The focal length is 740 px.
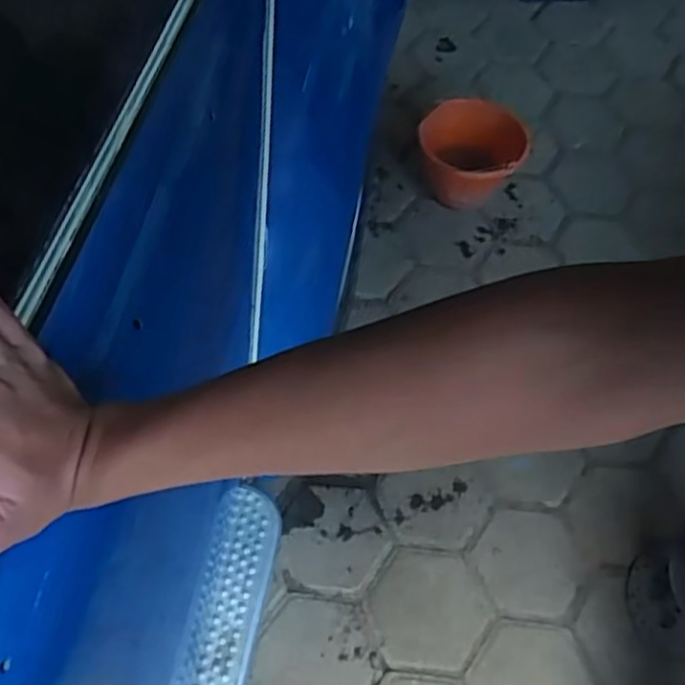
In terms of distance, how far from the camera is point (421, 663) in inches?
46.38

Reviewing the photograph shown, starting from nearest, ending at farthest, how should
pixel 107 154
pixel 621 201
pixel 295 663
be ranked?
pixel 107 154, pixel 295 663, pixel 621 201

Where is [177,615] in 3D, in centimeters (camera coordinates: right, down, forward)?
(-27.8, 45.9, 124.4)

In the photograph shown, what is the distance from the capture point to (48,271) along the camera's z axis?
416 mm

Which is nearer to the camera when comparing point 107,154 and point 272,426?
point 272,426

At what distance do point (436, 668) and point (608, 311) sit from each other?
1.041 meters

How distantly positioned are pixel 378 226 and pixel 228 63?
2.409 feet

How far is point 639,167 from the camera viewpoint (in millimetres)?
1602

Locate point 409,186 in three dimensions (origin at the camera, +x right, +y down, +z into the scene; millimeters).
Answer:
(152, -352, 1655)

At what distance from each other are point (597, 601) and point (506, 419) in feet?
3.490

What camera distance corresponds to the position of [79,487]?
1.230 feet

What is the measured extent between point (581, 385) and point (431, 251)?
1.298m

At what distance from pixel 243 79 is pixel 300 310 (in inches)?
14.39

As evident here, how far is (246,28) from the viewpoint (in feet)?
2.801

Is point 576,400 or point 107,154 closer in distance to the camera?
point 576,400

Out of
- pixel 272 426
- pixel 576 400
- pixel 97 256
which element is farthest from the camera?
pixel 97 256

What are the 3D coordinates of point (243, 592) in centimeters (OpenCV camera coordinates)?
(-13.2, 33.5, 98.9)

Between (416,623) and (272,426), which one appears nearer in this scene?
(272,426)

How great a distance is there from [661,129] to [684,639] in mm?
1070

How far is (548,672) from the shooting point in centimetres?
117.6

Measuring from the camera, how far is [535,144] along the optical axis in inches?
63.17

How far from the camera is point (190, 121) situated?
0.914m

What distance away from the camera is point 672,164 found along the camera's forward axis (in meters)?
1.607
